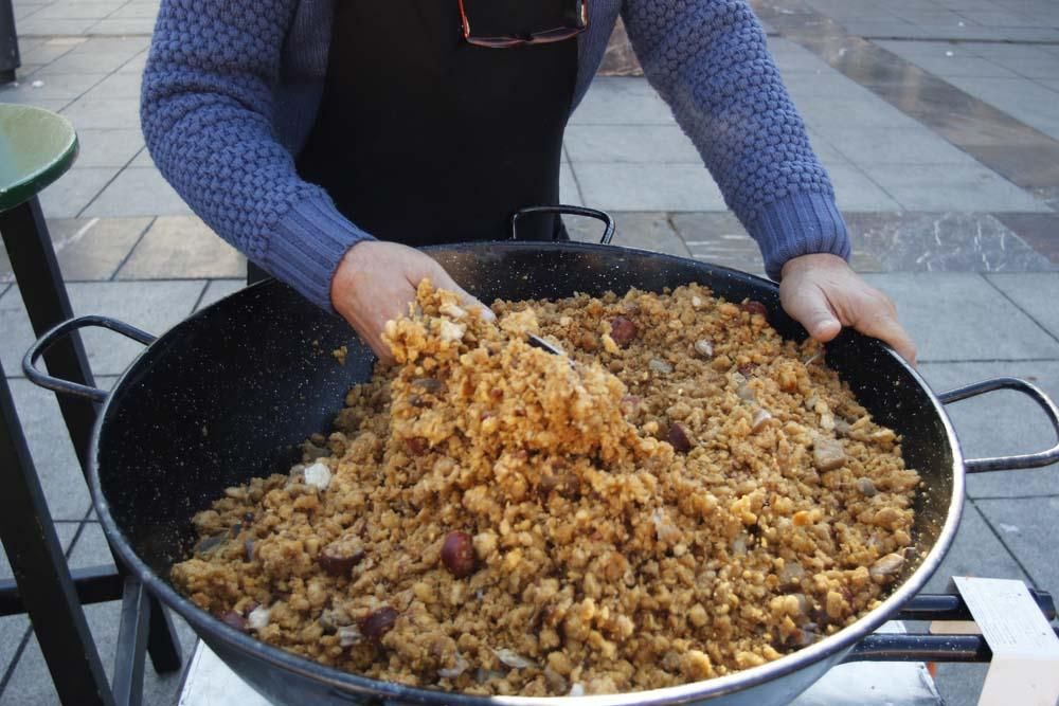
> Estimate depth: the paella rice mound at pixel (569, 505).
Depth: 92.9 cm.
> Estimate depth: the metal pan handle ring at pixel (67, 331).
Depth: 108.2 cm.
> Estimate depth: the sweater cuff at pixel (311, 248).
Depth: 103.4 cm.
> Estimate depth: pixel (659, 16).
Depth: 128.0 cm.
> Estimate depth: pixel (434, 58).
Depth: 123.1 cm.
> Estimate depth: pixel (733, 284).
Depth: 123.9 cm.
